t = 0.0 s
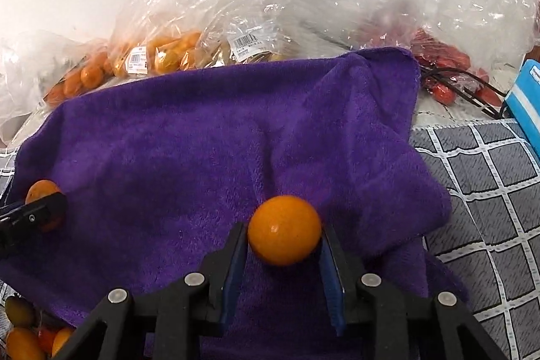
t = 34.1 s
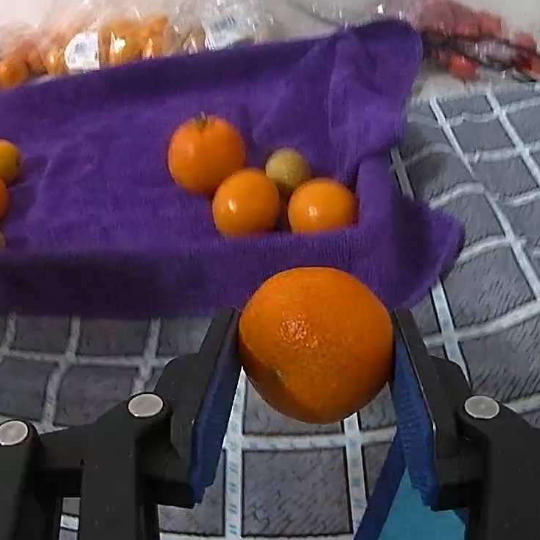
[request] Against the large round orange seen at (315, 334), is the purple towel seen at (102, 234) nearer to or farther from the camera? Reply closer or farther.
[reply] Farther.
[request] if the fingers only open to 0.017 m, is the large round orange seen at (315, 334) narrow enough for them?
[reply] No.
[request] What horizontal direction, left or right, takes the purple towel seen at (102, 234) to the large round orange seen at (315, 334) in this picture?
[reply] Right.
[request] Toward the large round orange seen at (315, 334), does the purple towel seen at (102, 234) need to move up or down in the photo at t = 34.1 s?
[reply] Down.
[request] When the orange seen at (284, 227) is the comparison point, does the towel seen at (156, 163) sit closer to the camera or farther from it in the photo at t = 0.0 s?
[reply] Farther.
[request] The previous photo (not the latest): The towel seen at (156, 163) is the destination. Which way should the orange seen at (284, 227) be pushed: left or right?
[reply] Left.
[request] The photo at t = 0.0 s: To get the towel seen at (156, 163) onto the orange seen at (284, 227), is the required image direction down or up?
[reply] Down.
